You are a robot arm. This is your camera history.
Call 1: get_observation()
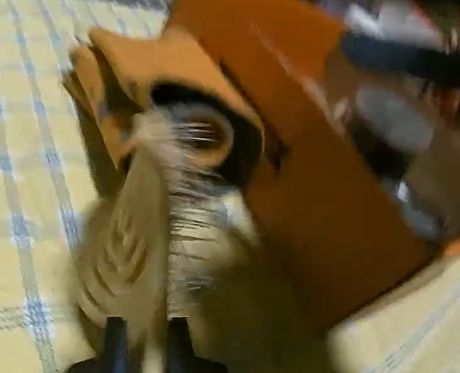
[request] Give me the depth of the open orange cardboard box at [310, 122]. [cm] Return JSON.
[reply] {"value_cm": 22.4}
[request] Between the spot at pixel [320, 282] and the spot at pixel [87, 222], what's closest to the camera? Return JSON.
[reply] {"value": "spot at pixel [87, 222]"}
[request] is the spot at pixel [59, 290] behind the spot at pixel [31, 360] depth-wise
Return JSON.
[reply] {"value": true}
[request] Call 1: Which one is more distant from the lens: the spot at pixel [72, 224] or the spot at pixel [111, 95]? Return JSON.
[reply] {"value": "spot at pixel [111, 95]"}
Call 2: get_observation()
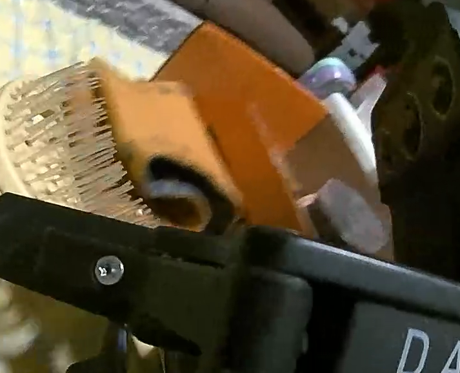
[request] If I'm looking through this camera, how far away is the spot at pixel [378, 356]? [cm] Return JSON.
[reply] {"value_cm": 4.7}
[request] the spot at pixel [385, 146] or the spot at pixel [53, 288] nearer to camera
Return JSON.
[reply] {"value": "spot at pixel [53, 288]"}
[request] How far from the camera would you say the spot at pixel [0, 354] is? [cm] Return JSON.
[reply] {"value_cm": 13.6}
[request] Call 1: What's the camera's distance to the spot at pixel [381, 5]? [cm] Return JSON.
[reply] {"value_cm": 67.7}
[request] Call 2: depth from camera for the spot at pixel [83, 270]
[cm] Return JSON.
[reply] {"value_cm": 6.7}
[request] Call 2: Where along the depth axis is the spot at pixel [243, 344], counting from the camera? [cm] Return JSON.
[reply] {"value_cm": 4.5}
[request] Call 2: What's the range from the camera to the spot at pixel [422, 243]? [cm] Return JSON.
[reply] {"value_cm": 11.7}
